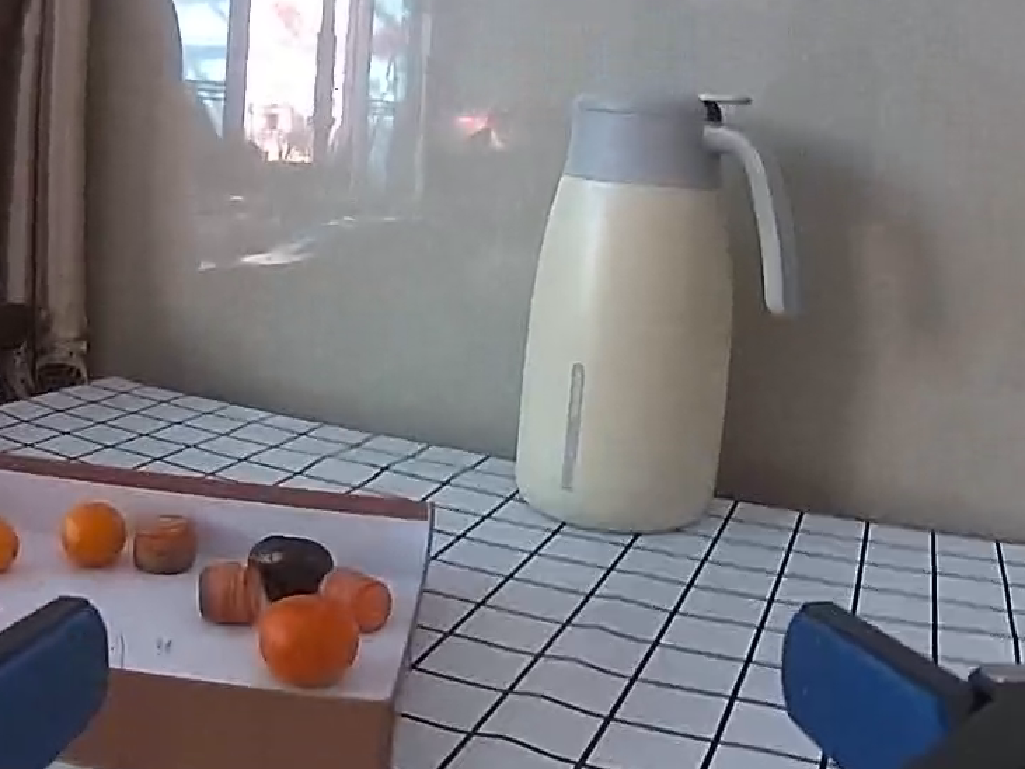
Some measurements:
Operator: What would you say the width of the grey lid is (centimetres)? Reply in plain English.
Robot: From the image, the width of the grey lid is estimated at 5.5 centimeters.
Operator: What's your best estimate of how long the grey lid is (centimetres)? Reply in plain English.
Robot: The longest measurement of the grey lid is around 8.6 centimeters.
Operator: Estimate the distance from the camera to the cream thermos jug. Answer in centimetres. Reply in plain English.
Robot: The camera is separated from the cream thermos jug by 63.7 centimeters.
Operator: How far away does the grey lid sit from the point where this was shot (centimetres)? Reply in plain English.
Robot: The z-distance from the camera to the grey lid is 62.1 centimeters.
